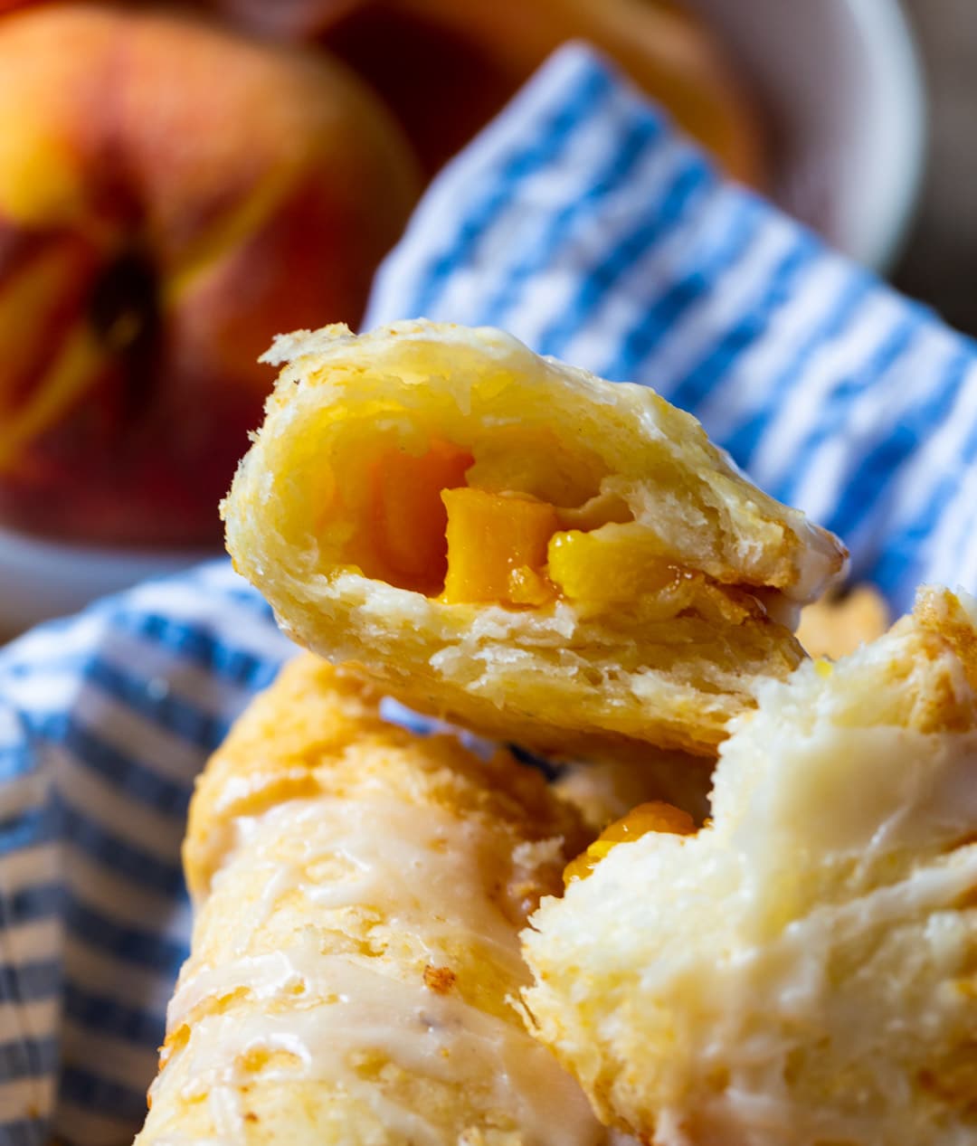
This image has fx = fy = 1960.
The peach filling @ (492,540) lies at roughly 18.8 centimeters from the camera.
